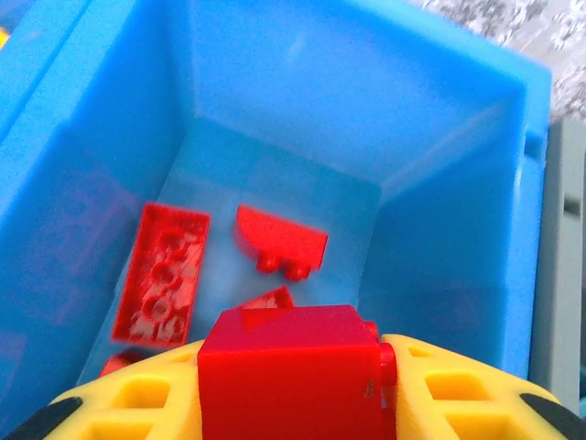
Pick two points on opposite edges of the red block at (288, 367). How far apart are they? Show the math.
Real size ≈ 4.1 cm
Opposite edges: (198, 367), (396, 367)
Apparent size = 396 − 198 = 198 px
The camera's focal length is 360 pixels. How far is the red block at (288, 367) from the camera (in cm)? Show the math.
Distance = focal length × real size ÷ apparent size = 360 × 4.1 ÷ 198 = 7.5 cm
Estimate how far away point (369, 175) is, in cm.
21.7
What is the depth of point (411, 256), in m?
0.169
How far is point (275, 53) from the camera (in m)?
0.150
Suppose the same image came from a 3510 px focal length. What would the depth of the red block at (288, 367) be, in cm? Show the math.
Distance = focal length × real size ÷ apparent size = 3510 × 4.1 ÷ 198 = 72.7 cm
